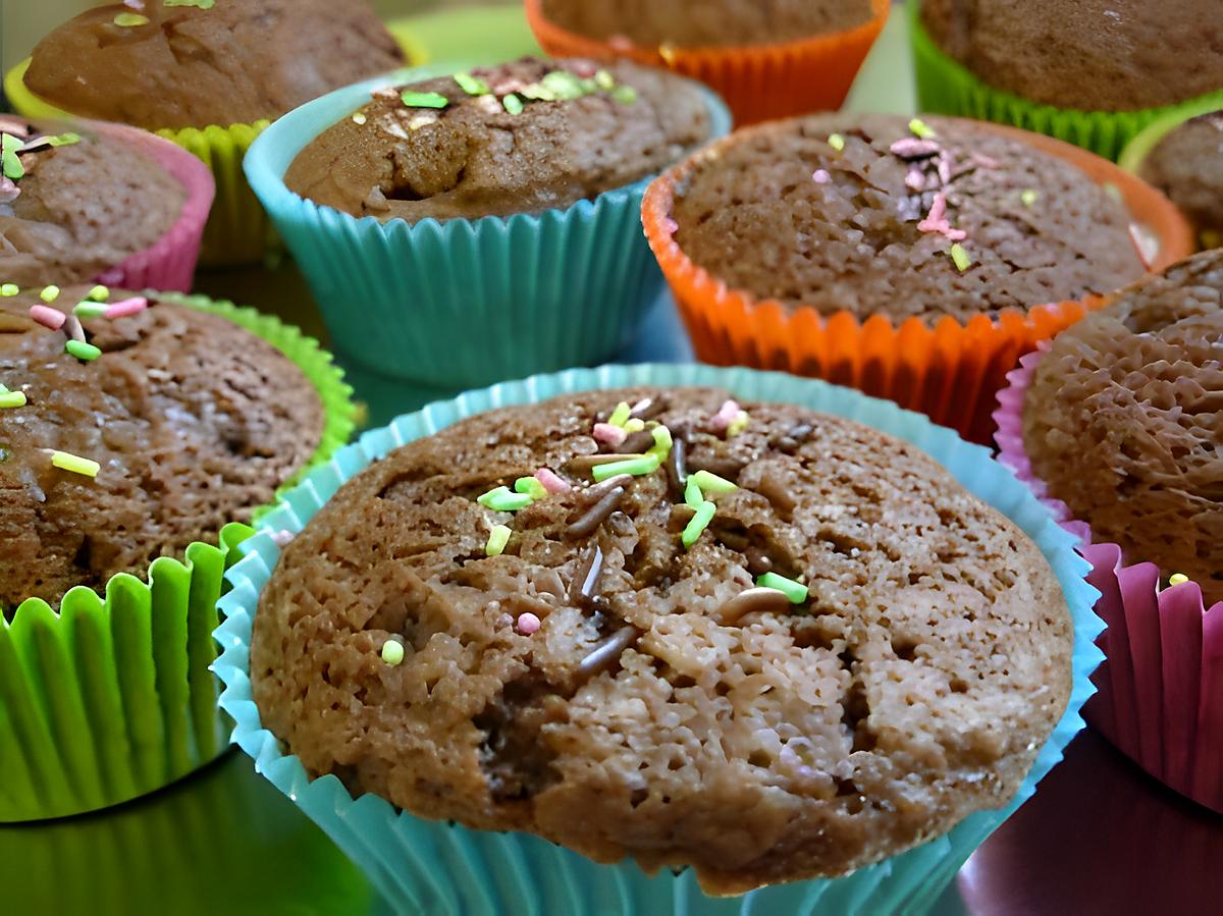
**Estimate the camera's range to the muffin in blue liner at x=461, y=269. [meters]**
0.216 m

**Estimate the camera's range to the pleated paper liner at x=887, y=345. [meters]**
0.214 m

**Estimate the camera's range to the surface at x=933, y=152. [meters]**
0.226 m

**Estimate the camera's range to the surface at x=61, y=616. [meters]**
0.177 m

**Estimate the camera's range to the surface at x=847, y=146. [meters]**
0.229 m

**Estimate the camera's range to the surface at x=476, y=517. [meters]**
0.175 m

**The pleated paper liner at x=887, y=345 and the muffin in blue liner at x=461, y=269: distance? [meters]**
0.054 m

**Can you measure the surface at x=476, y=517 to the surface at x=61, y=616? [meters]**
0.044 m

